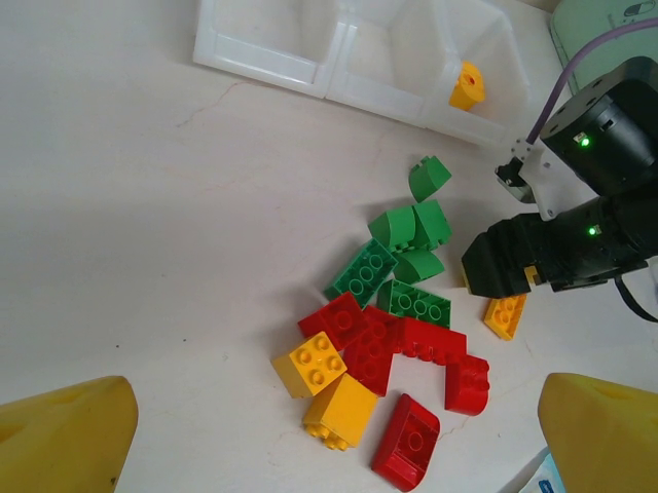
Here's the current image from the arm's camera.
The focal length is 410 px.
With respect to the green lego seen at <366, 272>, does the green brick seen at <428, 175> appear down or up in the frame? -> up
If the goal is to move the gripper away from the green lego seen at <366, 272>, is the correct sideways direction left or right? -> left
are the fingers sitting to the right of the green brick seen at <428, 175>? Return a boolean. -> false
